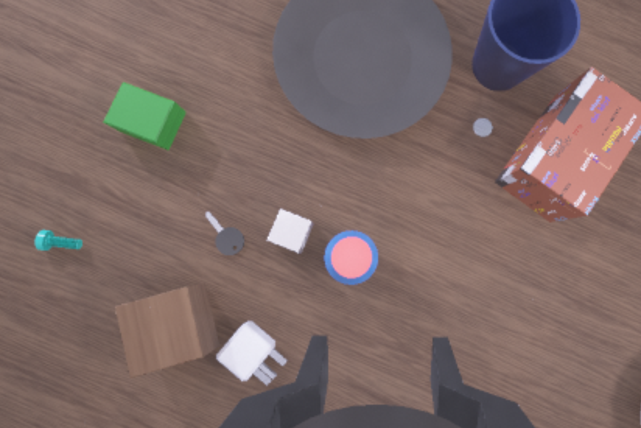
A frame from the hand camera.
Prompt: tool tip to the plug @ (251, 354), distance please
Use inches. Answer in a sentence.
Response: The distance from the fingertips to the plug @ (251, 354) is 13.4 inches.

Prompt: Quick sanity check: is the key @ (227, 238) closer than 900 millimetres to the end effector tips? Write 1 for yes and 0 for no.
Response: 1

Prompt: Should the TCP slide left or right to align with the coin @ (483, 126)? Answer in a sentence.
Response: Relative to the end effector, the coin @ (483, 126) falls on the right.

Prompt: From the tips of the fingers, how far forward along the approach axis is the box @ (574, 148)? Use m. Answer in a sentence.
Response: Depth-wise, along the approach, the box @ (574, 148) lies in front of the fingers by 0.306 metres.

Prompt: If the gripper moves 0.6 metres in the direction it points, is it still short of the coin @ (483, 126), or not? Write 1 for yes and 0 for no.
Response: 0

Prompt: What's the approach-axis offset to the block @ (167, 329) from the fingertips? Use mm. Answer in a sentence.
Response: Along the gripper's pointing direction, the block @ (167, 329) lies ahead of the fingertips by 238 millimetres.

